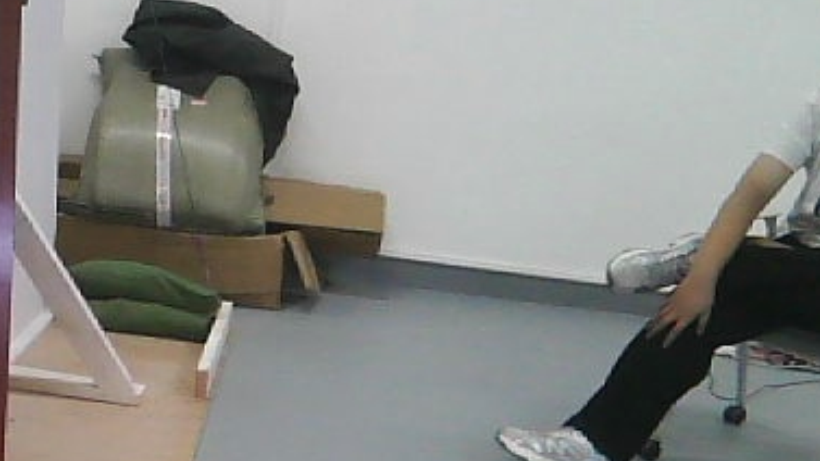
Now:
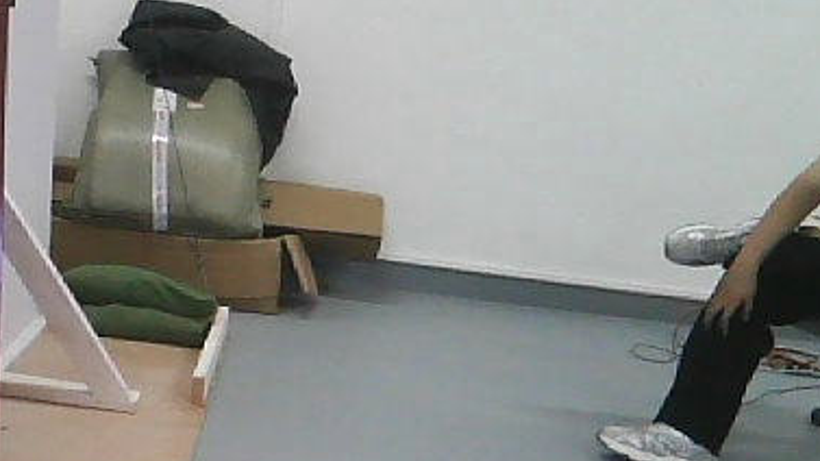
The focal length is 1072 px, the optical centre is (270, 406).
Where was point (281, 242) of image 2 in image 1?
[283, 238]
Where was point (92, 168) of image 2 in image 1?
[96, 165]
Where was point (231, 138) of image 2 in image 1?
[233, 135]
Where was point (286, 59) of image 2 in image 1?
[287, 57]
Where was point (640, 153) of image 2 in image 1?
[639, 150]
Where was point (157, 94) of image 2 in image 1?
[161, 92]
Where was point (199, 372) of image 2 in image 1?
[202, 366]
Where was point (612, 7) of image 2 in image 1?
[611, 6]
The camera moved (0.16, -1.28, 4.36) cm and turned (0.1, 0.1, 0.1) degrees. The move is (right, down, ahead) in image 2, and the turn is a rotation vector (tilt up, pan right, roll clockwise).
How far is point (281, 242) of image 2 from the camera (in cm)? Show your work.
In image 1: (283, 238)
Lens distortion: small
Corrected for the turn = (283, 238) rotated by (-0.1, -0.1, -0.1) degrees = (281, 240)
Parallax in y = 240 - 242 = -2 px, too small to triangulate
Depth by eye: about 354.2 cm
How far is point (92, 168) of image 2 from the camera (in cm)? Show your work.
In image 1: (96, 165)
Lens distortion: small
Corrected for the turn = (96, 165) rotated by (-0.1, -0.1, -0.1) degrees = (94, 167)
Parallax in x = 94 - 92 = 2 px, too small to triangulate
Depth by eye: about 343.4 cm
